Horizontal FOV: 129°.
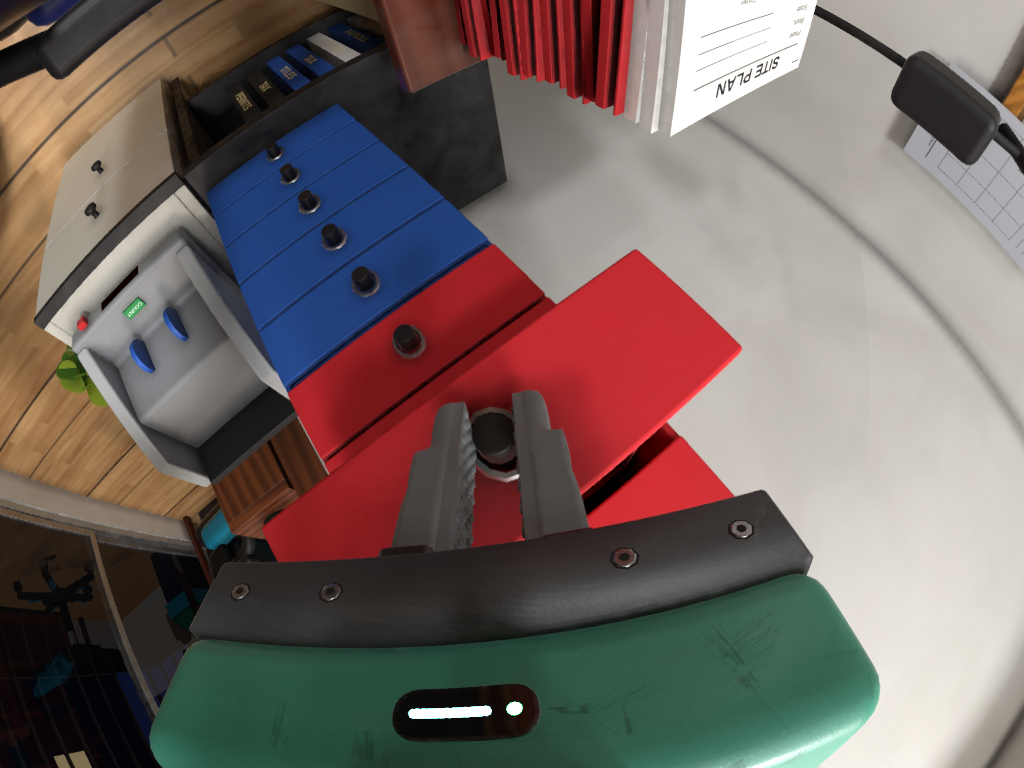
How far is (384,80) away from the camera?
0.515 m

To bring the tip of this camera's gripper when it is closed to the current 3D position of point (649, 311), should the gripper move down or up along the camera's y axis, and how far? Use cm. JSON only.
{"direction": "up", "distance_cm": 4.4}

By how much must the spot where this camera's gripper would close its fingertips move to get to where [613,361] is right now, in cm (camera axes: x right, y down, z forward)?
(4.8, -2.2, 1.6)

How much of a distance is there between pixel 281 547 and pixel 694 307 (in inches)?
8.00

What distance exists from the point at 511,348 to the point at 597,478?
0.207 ft

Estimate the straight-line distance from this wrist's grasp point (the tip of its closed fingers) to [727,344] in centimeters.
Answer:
10.3

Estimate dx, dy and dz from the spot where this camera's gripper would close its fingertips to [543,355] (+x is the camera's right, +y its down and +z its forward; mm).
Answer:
(20, -25, 20)

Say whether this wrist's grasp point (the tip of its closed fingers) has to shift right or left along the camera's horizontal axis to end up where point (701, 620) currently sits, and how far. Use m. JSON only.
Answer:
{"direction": "right", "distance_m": 0.033}

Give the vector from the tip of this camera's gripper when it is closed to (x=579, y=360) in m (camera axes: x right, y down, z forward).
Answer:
(0.034, -0.023, 0.017)

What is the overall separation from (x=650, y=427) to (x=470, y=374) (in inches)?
2.93

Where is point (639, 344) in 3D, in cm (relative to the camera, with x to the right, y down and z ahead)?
(5.2, -1.6, 18.1)

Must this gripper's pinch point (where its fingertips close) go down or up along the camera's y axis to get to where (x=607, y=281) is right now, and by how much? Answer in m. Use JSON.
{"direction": "up", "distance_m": 0.058}

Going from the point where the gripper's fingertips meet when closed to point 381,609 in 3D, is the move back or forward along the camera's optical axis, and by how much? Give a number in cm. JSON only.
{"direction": "back", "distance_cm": 9.9}

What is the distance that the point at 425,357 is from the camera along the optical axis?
333mm

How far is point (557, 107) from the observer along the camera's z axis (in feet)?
3.083

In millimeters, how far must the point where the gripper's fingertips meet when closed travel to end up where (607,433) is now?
44

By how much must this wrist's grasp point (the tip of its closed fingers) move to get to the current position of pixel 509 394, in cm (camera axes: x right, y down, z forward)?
(0.6, -0.9, 1.5)

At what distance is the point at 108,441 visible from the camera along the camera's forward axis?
47.79 inches

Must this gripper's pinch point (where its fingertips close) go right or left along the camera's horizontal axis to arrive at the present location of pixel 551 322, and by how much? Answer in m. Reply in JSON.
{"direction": "right", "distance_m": 0.023}

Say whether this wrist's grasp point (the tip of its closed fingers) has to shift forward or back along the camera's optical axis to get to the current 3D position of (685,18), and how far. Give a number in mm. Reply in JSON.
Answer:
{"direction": "forward", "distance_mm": 20}
